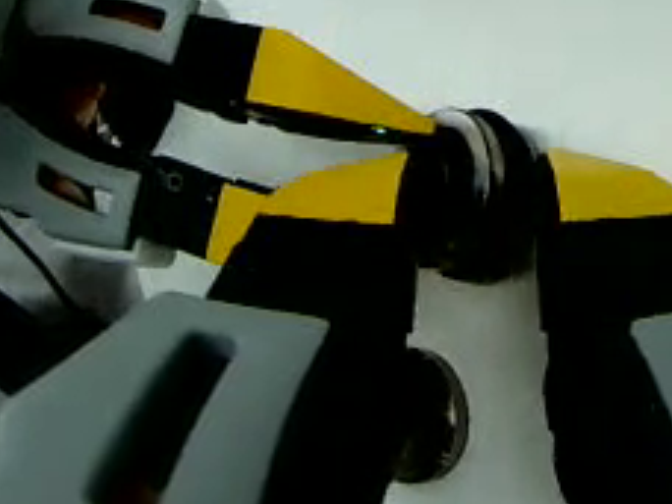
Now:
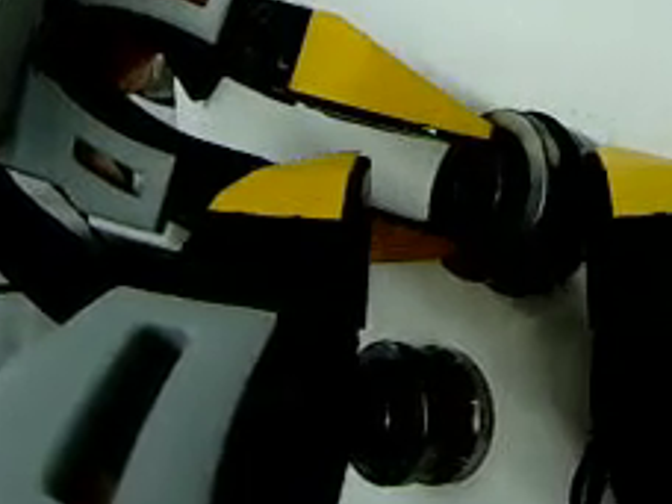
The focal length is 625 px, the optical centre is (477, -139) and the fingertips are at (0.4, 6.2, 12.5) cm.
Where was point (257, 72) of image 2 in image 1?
[211, 91]
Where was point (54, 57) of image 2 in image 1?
[12, 90]
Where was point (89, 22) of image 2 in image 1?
[46, 53]
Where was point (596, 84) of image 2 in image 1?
[537, 90]
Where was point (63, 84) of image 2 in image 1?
[23, 113]
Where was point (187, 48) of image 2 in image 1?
[142, 72]
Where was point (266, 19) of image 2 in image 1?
[218, 39]
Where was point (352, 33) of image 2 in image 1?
[301, 47]
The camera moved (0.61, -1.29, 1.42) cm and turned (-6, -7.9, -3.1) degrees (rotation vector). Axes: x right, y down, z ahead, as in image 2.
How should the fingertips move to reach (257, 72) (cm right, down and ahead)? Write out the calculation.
In image 1: (211, 91)
Lens distortion: large, but it has little effect on this depth
With the camera's turn undone = (211, 91) rotated by (6, 7.9, 3.1) degrees = (305, -1)
Disparity in y = -1 - 72 = -73 px
Pixels from centre = -1 - (-139) = 138 px
Depth = (focal length * move down - pixels from centre * move ahead) / disparity = (625 * (-1.29) - 138 * 1.42) / (-73) = (-806.25 - 195.96) / (-73) = -1002.21 / (-73) = 13.7 cm
Right of the camera: about -5.2 cm
Down from the camera: about 5.0 cm
Offset = (right, down, depth) - fingertips = (-5.2, 5.0, 13.7) - (0.4, 6.2, 12.5) = (-5.6, -1.2, 1.2) cm
Is that point where the fingertips would close? no
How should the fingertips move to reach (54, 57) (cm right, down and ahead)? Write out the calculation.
In image 1: (12, 90)
Lens distortion: too large to triangulate
Depth by eye: about 13.9 cm
Right of the camera: about -11.8 cm
Down from the camera: about 5.5 cm
Offset = (right, down, depth) - fingertips = (-11.8, 5.5, 13.9) - (0.4, 6.2, 12.5) = (-12.2, -0.7, 1.4) cm
Is that point where the fingertips would close? no
